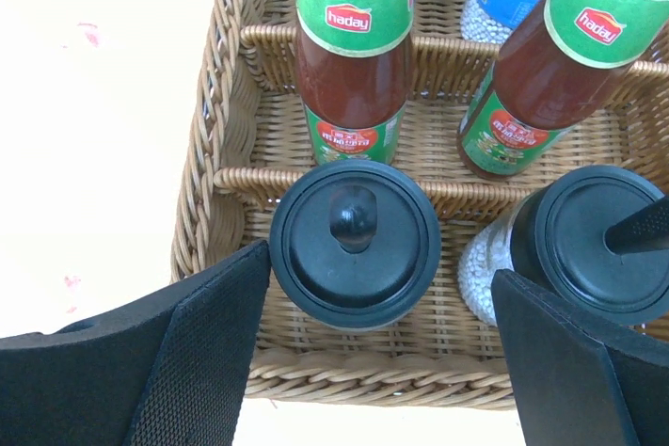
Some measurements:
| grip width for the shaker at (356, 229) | 60 mm |
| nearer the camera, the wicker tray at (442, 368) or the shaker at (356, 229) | the shaker |
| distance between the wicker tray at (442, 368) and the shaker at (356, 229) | 123 mm |
